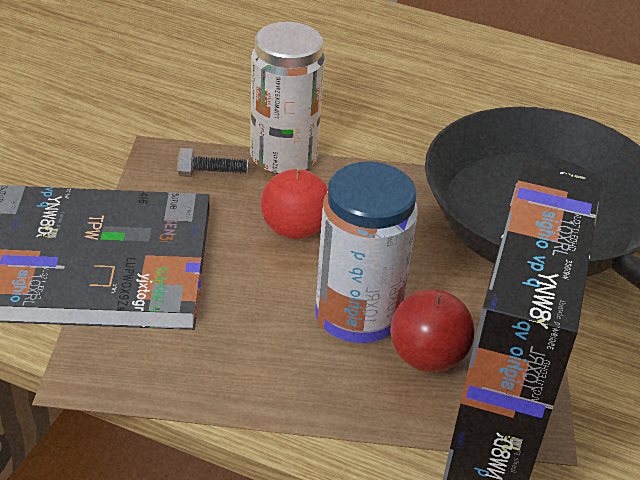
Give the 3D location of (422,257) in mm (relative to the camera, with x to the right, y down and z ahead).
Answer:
(96, 16, 963)

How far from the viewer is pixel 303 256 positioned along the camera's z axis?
95.4 centimetres

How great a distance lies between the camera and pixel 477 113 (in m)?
1.067

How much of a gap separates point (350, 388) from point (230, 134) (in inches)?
14.39

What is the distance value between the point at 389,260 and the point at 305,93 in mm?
239

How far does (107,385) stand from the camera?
0.827 metres

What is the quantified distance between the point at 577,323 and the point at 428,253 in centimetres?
35.1

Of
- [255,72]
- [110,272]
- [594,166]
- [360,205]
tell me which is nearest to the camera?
[360,205]

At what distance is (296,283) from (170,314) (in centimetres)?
12.4

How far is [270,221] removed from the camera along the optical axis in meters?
0.947

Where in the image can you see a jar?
(364, 250)

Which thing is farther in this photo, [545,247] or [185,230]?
[185,230]

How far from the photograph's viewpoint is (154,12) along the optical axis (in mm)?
1274

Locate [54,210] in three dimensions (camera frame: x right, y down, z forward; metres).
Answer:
(-0.247, -0.027, 0.951)

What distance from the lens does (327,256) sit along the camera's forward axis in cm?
82.7

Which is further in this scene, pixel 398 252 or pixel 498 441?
pixel 398 252

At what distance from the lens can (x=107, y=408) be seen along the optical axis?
80.9cm

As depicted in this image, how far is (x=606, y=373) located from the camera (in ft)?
2.850
